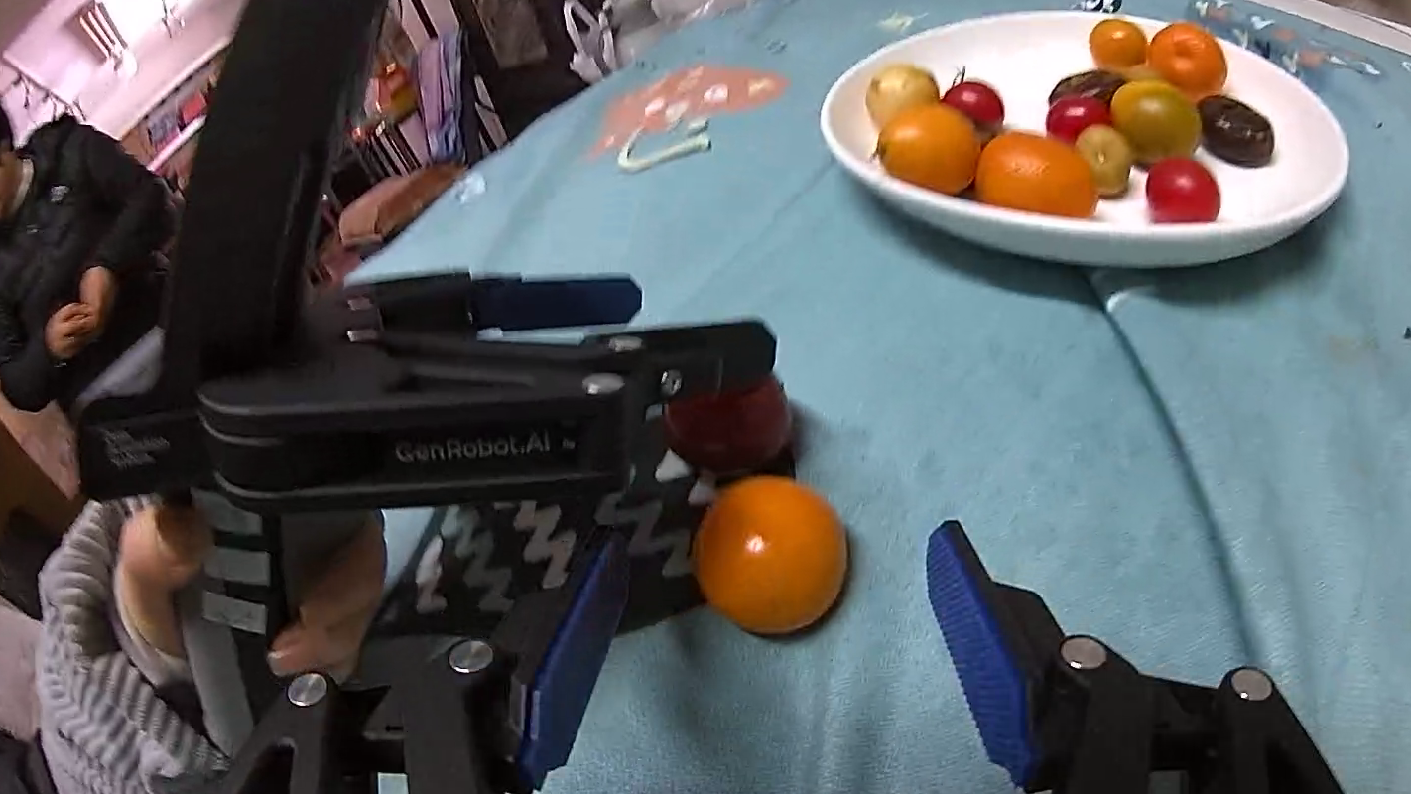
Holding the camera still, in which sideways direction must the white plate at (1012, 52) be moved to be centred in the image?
left
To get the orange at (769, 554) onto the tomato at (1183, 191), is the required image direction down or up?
up
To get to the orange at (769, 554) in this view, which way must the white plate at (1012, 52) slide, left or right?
left
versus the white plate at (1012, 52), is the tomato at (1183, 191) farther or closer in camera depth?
closer
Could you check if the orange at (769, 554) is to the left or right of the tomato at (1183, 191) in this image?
left
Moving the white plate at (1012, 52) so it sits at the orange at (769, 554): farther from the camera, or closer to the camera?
closer
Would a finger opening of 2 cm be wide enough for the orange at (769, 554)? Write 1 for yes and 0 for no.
0
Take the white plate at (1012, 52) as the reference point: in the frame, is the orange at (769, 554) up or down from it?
down
